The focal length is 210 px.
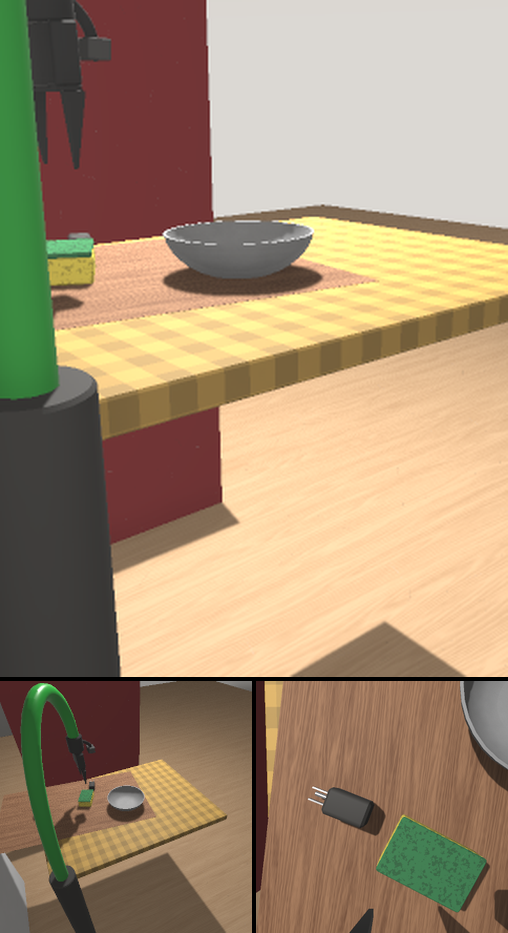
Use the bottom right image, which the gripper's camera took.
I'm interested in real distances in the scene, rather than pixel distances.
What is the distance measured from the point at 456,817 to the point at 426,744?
0.087m

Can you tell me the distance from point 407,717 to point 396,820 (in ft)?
0.375

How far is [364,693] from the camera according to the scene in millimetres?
232

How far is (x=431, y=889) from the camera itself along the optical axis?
199 millimetres

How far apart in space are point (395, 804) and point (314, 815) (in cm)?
9.3

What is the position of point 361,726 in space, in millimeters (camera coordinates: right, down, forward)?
(-22, -90, 234)

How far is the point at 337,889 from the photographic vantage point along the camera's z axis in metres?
0.245

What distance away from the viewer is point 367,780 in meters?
0.236

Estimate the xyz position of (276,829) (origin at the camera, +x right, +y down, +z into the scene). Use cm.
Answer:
(-12.0, 2.6, 24.8)

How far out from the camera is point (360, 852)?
9.46 inches

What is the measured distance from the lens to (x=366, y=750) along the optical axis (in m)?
0.235

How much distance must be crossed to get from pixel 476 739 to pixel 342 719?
0.143 meters

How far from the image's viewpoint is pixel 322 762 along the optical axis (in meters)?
0.240

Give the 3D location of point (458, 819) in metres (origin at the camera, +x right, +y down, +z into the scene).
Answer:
(0.085, 0.014, 0.229)

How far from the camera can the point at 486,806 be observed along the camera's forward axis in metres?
0.226

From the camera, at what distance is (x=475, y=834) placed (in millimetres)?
228

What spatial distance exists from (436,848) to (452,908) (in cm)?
6.0
